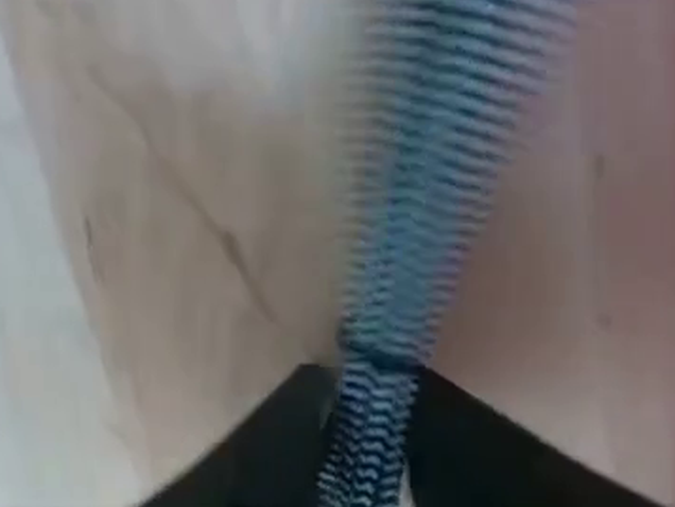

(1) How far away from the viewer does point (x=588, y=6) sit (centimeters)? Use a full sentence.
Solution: In this image, the depth of point (x=588, y=6) is roughly 8.1 cm.
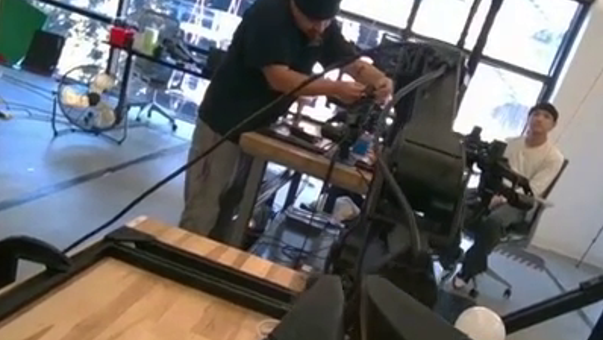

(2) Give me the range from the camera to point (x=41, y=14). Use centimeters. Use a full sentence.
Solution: The camera is separated from point (x=41, y=14) by 462.9 cm.
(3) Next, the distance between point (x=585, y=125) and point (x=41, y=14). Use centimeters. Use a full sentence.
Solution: A straight line from point (x=585, y=125) to point (x=41, y=14) would be 498.5 cm long.
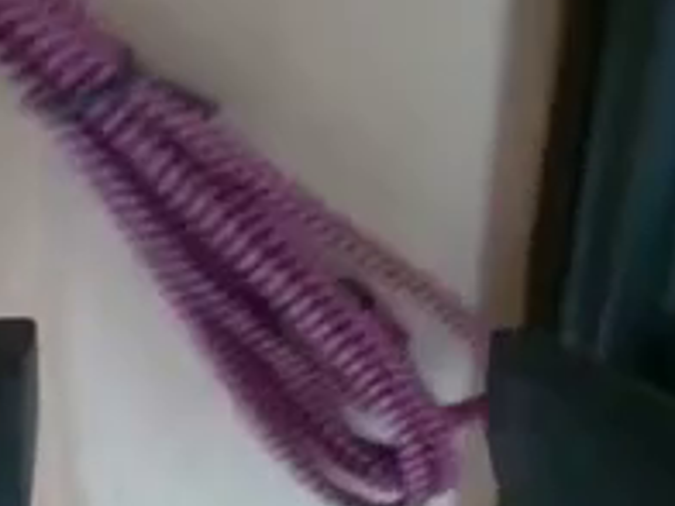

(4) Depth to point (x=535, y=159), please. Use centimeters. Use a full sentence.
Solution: Relative to the camera, point (x=535, y=159) sits at a depth of 16.5 cm.
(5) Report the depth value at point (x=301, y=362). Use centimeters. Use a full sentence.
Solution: The distance from the camera to point (x=301, y=362) is 15.3 cm.
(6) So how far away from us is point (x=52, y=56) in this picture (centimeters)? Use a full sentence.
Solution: Point (x=52, y=56) lies at roughly 12.0 cm from the camera.
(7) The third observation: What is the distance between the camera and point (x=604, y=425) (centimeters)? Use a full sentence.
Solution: Judging by eye, point (x=604, y=425) is 8.8 cm from the camera.
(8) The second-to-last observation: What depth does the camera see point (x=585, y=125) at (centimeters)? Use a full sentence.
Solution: In camera coordinates, point (x=585, y=125) has a depth of 430.7 cm.
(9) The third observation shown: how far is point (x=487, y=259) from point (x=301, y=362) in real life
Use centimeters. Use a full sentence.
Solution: The 3D distance between point (x=301, y=362) and point (x=487, y=259) comes to 3.5 cm.
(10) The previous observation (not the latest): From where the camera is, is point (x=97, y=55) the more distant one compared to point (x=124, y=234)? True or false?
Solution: true
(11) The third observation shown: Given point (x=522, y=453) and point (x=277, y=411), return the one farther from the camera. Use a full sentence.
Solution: Comparing point (x=277, y=411) and point (x=522, y=453), the more distant object is point (x=277, y=411).
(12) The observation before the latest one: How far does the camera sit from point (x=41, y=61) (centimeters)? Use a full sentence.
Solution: The camera is separated from point (x=41, y=61) by 471.0 cm.
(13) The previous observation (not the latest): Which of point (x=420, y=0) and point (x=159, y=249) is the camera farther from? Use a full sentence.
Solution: For point (x=420, y=0) versus point (x=159, y=249), the deeper object is point (x=420, y=0).
